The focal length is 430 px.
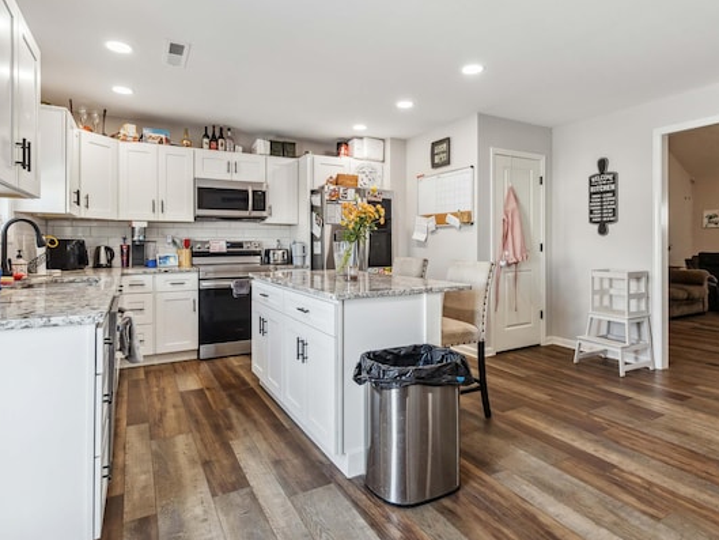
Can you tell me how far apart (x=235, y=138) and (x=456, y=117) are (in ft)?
8.04

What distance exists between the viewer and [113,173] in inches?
157

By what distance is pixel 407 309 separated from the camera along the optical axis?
7.48 feet

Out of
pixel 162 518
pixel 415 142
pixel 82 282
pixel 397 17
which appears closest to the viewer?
pixel 162 518

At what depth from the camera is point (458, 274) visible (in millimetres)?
3055

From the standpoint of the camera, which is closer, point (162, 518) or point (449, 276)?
point (162, 518)

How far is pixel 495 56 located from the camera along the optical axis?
2.94 m

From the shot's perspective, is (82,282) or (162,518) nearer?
(162,518)

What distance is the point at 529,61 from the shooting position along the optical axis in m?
3.03

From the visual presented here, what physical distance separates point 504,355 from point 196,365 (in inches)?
119

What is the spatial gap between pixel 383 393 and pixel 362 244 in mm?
1298

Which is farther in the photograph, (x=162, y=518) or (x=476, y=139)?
(x=476, y=139)

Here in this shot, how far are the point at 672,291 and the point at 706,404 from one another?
3.94 m

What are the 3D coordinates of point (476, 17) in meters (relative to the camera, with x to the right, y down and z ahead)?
(0.66, -1.43, 2.43)

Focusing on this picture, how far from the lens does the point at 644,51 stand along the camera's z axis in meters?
2.86

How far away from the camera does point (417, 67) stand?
10.2 feet

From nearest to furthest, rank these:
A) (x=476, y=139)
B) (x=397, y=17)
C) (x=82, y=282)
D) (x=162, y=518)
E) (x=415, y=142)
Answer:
(x=162, y=518) < (x=397, y=17) < (x=82, y=282) < (x=476, y=139) < (x=415, y=142)

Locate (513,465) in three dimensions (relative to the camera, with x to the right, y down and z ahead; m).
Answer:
(0.77, 0.98, 2.18)

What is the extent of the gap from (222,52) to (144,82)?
0.94 metres

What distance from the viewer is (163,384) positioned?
3502mm

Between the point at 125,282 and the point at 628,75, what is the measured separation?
4477 mm

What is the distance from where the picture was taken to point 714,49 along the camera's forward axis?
2.85 metres

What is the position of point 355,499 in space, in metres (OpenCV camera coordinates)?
(-0.02, 1.01, 1.91)
